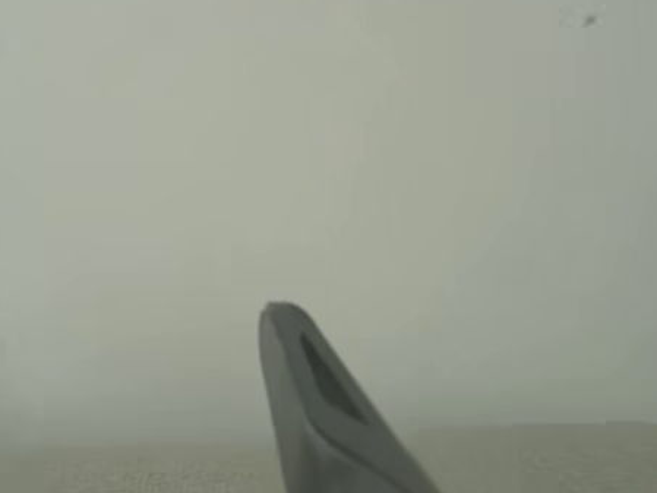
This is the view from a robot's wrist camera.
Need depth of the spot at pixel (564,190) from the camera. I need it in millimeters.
It's about 511 millimeters away.
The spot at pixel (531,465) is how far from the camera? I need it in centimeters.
That's 41.6 centimeters.
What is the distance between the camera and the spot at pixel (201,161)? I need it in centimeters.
It's roughly 46.1 centimeters from the lens.
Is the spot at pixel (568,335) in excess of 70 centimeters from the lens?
No.
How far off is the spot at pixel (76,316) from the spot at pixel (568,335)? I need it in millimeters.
It comes to 343 millimeters.
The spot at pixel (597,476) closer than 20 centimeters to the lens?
No.
